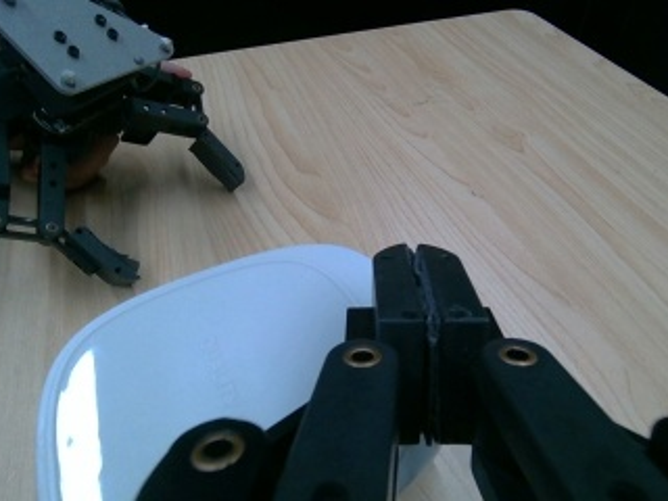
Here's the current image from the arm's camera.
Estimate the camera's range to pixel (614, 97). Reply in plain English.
I'd say 0.397 m.
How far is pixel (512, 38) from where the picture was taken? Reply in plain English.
That's 0.482 m.
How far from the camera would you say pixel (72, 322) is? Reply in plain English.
It's 0.257 m away.
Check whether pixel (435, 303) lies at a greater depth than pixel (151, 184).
No
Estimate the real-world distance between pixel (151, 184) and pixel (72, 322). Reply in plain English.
About 0.115 m apart.
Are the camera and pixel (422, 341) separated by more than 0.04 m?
Yes
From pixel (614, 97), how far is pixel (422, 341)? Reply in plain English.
Just about 0.432 m.
